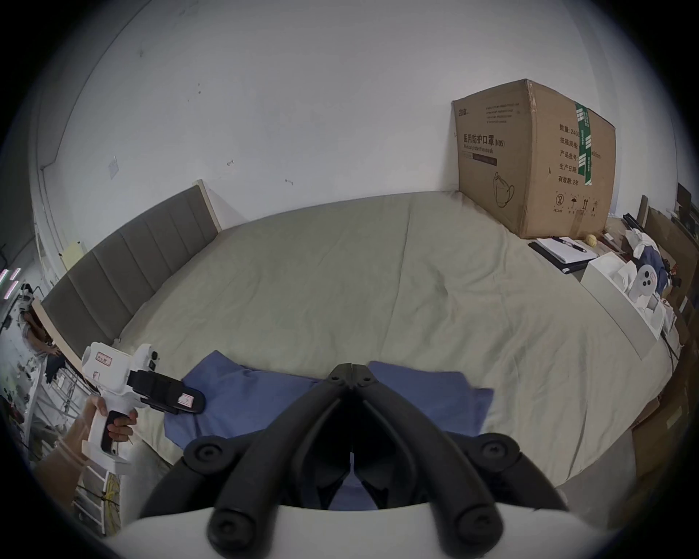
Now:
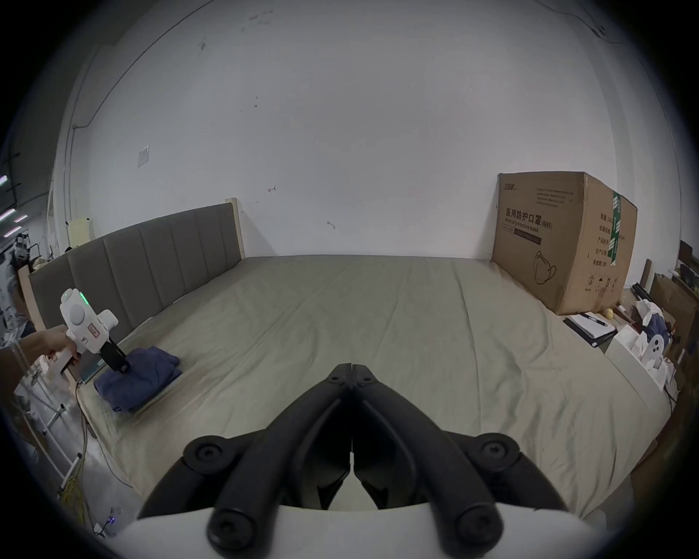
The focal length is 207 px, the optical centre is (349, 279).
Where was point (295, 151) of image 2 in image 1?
[243, 123]
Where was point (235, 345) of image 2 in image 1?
[202, 302]
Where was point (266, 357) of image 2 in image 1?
[221, 305]
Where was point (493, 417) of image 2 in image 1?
[401, 342]
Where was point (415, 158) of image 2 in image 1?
[357, 102]
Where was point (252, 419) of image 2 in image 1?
[203, 352]
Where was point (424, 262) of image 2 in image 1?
[381, 200]
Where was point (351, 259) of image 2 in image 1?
[311, 210]
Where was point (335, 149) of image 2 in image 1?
[278, 111]
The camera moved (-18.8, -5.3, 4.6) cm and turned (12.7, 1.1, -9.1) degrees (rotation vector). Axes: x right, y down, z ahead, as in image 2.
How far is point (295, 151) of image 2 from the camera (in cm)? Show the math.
Match in image 1: (243, 123)
Lens distortion: too large to triangulate
Depth ~ 95.8 cm
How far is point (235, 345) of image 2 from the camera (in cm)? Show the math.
Match in image 1: (202, 302)
Lens distortion: too large to triangulate
Depth ~ 45.2 cm
